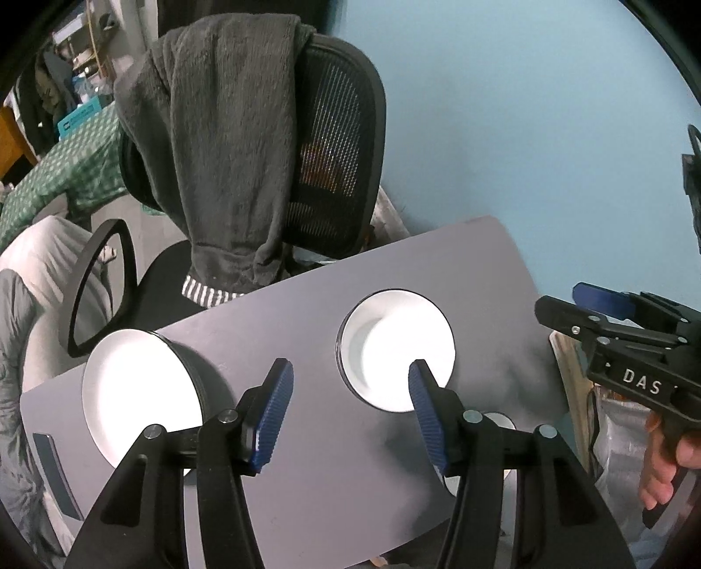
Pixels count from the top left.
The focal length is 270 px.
Input: Order the spot at pixel (295, 366) and the spot at pixel (191, 239) by distance to the camera: which is closest?
Output: The spot at pixel (295, 366)
Input: Order the spot at pixel (553, 333) and the spot at pixel (167, 251) by distance to the camera: which is closest?
Output: The spot at pixel (553, 333)
Input: Order the spot at pixel (540, 415) and the spot at pixel (440, 225) by distance to the camera: which is closest?
Output: The spot at pixel (540, 415)
Input: Please tell me the depth of the spot at pixel (394, 260) as seen from the camera. (in m)
Output: 0.317 metres
Input: Taking depth into account, what's the distance between the spot at pixel (295, 366) and the spot at pixel (167, 251) (m)?
Output: 0.418 metres
Input: Roughly how far is the spot at pixel (440, 225) from the spot at pixel (553, 333) in the actual scene (m)?
Output: 0.309 metres
